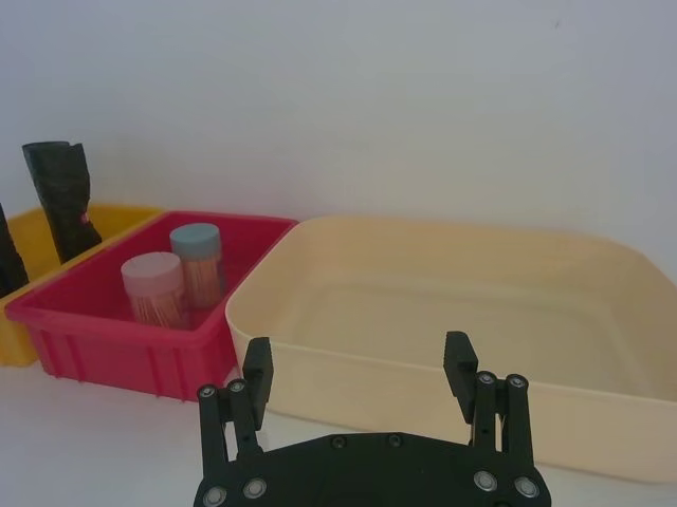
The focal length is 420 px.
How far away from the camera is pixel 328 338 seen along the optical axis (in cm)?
41.9

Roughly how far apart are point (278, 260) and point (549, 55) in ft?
1.072

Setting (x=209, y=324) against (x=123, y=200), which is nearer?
(x=209, y=324)

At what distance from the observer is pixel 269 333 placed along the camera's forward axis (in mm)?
409

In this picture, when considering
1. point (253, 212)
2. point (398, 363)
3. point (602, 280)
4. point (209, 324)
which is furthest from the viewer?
point (253, 212)

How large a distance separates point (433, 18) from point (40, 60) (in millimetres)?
494

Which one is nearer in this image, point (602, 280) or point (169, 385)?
point (169, 385)

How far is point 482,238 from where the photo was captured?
466mm

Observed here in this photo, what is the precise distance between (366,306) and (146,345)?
0.761 ft

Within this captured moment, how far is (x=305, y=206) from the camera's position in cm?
53.7

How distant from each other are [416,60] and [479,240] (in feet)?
0.670

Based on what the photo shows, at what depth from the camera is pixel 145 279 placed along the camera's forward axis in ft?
1.162

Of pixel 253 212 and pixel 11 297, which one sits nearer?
pixel 11 297

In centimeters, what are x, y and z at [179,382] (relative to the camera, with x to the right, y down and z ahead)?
(-13.0, 10.5, 33.4)

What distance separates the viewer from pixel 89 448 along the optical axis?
1.012 ft

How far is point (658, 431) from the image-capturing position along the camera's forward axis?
246 mm

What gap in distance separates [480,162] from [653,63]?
6.54 inches

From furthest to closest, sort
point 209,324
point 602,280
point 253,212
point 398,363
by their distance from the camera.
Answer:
point 253,212, point 602,280, point 209,324, point 398,363

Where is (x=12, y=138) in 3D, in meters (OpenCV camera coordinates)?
(-0.479, -0.168, 0.601)

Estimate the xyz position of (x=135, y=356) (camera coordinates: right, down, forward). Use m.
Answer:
(-0.163, 0.082, 0.328)

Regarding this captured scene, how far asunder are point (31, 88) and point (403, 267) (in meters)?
0.550

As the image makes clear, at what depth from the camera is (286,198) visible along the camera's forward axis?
1.769ft

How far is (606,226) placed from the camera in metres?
0.442
